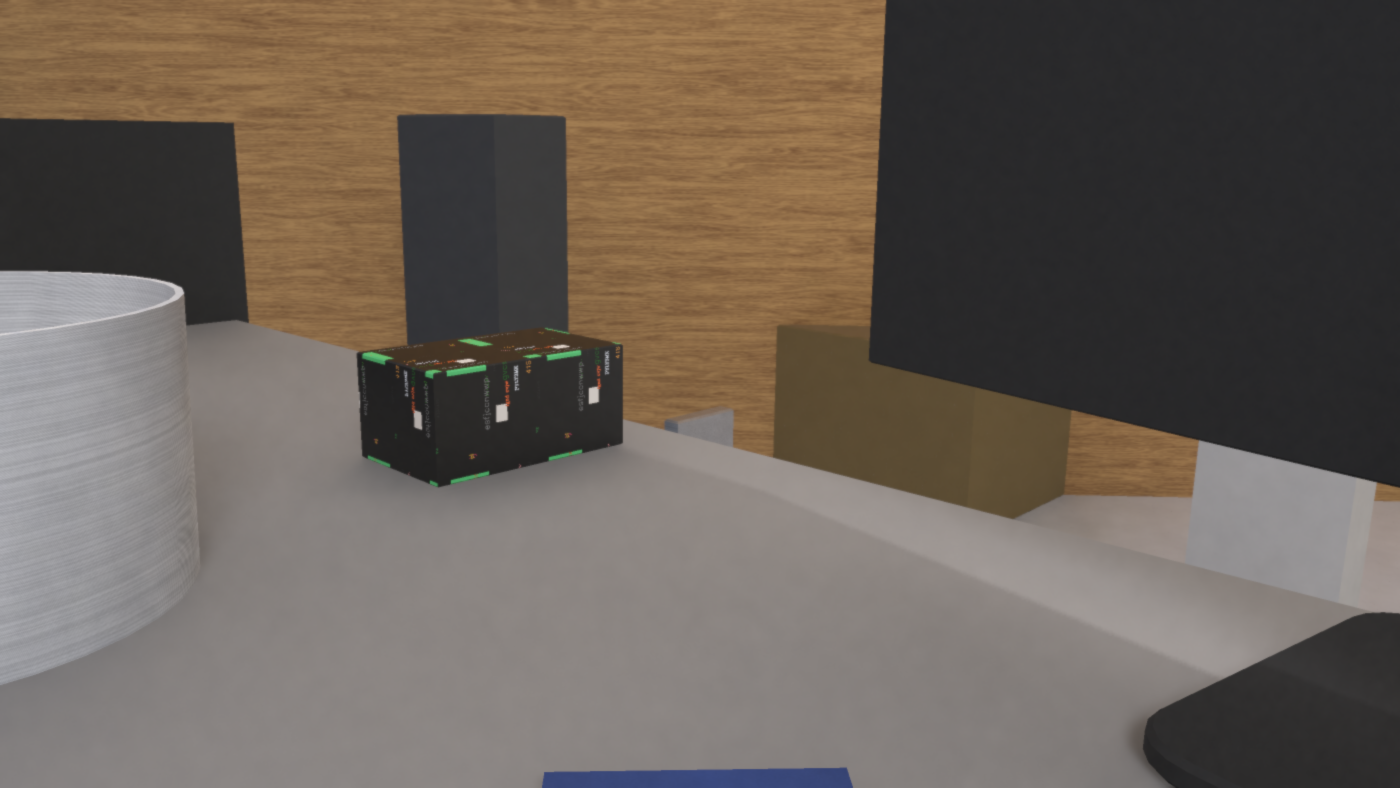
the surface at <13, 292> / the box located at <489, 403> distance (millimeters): 222
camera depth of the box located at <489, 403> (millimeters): 595
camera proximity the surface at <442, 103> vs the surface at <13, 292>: surface at <13, 292>
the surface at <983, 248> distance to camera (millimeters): 452
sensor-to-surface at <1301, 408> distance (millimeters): 357
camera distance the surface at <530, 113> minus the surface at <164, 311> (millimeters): 2473
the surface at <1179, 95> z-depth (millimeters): 377
